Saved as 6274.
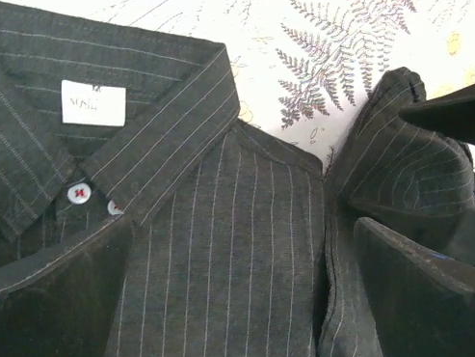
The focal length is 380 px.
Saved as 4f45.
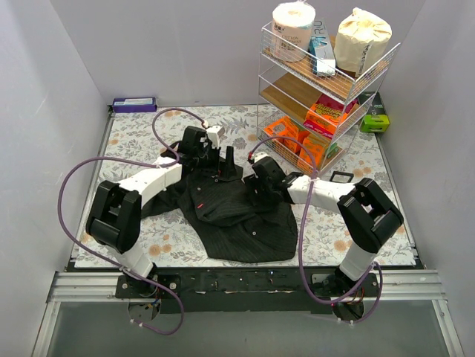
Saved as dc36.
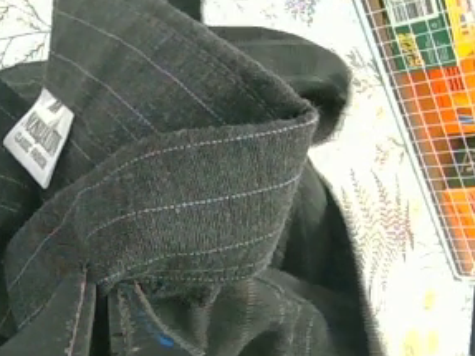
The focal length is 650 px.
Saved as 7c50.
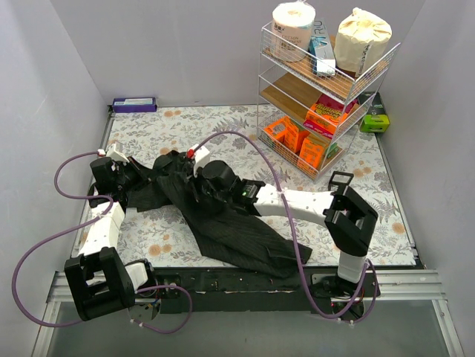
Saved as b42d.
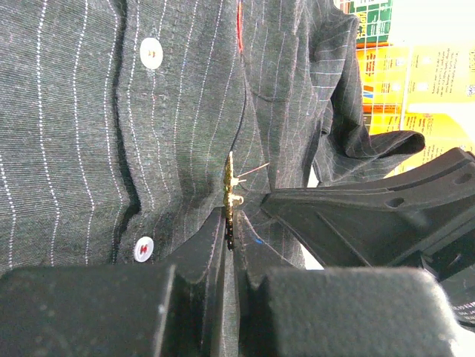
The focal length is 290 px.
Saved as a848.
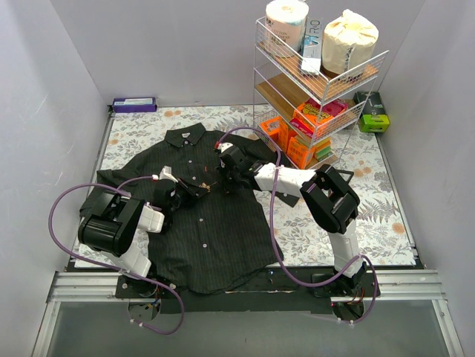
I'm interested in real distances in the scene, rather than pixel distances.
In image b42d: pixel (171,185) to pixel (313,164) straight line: 9.2 inches.
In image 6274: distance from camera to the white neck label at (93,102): 8.3 inches.
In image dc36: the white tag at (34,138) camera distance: 6.4 inches.
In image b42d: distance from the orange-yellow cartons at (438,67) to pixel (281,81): 10.1 inches.
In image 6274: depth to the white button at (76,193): 7.9 inches.
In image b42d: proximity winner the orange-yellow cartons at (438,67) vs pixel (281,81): Pixel (281,81).
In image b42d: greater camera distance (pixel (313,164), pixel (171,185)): Pixel (313,164).
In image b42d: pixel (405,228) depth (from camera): 6.3 inches.
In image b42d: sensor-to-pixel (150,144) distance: 4.7 inches.
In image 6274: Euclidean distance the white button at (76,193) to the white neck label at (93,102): 2.0 inches.
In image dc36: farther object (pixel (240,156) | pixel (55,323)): Pixel (240,156).
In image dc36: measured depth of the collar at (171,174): 5.1 inches.
